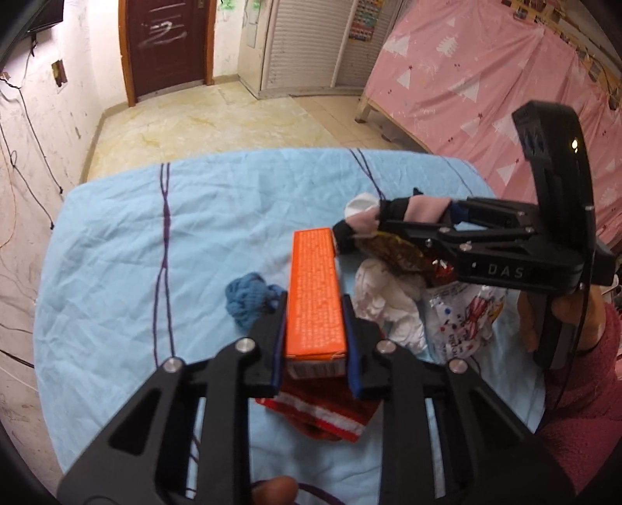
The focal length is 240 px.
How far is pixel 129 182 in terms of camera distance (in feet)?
0.571

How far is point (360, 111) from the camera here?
174.4 centimetres

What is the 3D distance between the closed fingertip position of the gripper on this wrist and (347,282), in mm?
46

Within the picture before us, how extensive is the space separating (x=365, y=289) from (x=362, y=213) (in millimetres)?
57

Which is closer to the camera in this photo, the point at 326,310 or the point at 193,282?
the point at 326,310

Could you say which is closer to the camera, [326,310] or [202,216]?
[326,310]

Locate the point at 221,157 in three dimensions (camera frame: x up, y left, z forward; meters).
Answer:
(0.087, 0.092, 0.212)

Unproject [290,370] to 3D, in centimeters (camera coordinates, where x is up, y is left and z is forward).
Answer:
(-5.0, 1.0, 8.8)

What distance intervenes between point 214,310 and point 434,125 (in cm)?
163.3

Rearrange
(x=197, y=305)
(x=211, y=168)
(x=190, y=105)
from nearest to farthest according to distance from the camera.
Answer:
(x=197, y=305)
(x=211, y=168)
(x=190, y=105)

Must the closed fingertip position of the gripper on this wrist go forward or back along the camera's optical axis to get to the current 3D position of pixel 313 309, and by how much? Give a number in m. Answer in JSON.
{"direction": "back", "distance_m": 0.032}

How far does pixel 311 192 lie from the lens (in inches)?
8.26

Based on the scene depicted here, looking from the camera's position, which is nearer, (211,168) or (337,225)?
(337,225)

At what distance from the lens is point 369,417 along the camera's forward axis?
104 millimetres

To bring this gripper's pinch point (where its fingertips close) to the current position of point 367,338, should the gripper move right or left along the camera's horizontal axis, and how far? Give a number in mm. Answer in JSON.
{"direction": "right", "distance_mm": 20}

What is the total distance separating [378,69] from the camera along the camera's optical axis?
138.9 cm

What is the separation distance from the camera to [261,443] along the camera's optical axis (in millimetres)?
100

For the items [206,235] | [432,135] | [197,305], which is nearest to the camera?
[197,305]

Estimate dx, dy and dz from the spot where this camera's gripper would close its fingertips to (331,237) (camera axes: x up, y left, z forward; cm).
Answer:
(4.0, -1.0, 1.0)

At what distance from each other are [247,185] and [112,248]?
12.9 centimetres

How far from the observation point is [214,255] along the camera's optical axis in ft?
0.521

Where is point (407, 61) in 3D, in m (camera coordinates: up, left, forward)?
(1.267, -0.636, 1.198)

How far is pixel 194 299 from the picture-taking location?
13.9cm

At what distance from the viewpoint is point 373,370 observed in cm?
7.0

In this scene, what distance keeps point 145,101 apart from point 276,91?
1.315 meters

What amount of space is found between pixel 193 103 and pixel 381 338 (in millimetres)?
2223

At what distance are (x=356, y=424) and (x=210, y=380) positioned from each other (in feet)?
0.271
